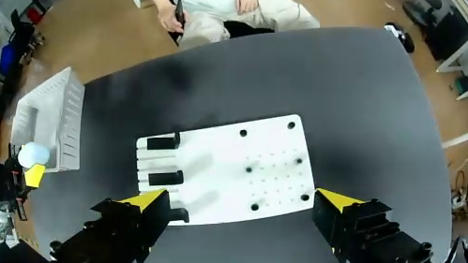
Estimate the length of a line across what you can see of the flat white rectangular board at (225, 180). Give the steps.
Actual size ≈ 16.0 cm
Endpoints: (217, 126), (232, 222)
Apparent size = √((232 − 217)² + (222 − 126)²) = 97 px
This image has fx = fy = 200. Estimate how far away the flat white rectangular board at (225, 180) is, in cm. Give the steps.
Distance from the camera = focal length × actual size / apparent size = 200 × 16.0 / 97 = 33.0 cm
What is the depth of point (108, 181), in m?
0.313
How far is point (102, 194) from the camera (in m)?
0.304
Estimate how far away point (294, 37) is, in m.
0.397
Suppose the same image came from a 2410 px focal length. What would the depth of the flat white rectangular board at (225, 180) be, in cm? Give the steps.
Distance from the camera = focal length × actual size / apparent size = 2410 × 16.0 / 97 = 397.5 cm
